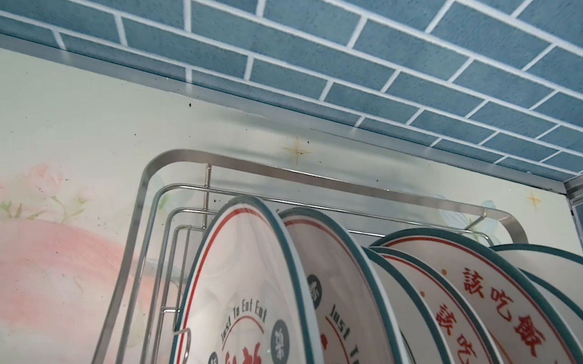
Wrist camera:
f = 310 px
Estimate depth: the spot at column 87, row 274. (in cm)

26.4

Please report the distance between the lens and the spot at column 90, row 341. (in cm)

24.5

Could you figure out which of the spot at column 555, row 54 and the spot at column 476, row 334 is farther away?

spot at column 555, row 54

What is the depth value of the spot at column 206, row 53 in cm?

35.2

